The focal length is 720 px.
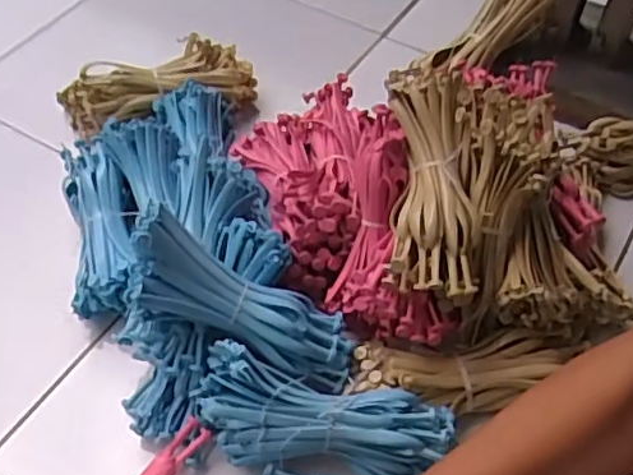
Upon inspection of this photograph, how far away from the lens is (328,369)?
2.029 feet

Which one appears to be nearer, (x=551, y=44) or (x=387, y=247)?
(x=387, y=247)

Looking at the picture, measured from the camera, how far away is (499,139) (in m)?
0.598

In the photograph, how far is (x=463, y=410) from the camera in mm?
625

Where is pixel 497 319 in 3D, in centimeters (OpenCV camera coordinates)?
(16.3, 7.4, 63.8)

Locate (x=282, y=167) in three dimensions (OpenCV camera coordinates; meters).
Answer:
(-0.035, -0.071, 0.742)

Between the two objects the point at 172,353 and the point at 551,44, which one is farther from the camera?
the point at 551,44

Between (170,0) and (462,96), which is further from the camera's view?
(170,0)

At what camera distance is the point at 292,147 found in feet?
2.514

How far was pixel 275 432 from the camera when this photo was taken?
1.892ft

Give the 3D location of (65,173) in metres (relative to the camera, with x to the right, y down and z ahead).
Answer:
(-0.268, -0.069, 0.777)

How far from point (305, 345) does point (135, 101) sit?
0.383 m

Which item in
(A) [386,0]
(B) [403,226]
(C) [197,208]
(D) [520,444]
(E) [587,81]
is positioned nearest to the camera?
(D) [520,444]

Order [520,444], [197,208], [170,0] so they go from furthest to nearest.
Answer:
[170,0] → [197,208] → [520,444]

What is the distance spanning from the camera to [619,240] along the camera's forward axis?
0.769 metres

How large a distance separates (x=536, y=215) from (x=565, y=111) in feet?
0.844

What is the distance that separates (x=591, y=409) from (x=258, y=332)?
1.015ft

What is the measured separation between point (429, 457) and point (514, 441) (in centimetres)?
20.9

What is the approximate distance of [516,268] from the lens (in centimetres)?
61.3

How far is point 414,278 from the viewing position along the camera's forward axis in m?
0.592

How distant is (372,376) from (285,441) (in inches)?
3.89

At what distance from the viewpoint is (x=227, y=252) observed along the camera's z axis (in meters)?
0.650

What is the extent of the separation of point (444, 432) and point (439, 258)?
0.464 ft
